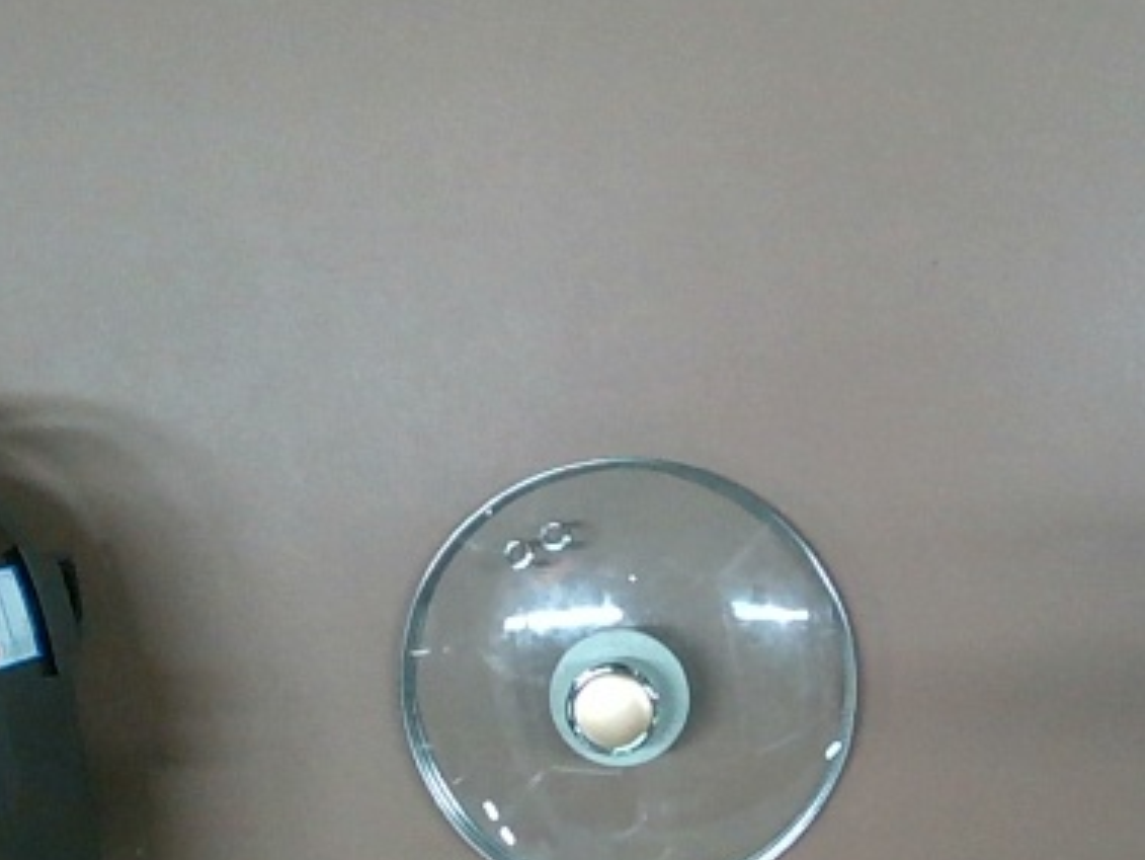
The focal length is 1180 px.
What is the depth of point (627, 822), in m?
0.638
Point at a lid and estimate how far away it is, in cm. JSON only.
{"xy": [630, 654], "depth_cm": 59.0}
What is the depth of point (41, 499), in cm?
62.5
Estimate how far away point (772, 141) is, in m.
0.593
